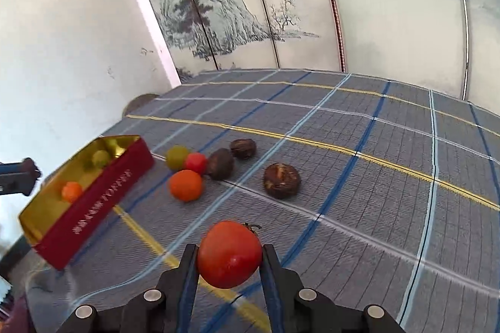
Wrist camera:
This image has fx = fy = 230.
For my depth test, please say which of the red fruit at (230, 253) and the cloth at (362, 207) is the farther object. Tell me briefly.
I'd go with the cloth.

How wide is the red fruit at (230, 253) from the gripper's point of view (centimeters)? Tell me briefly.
My estimate is 2.9 cm.

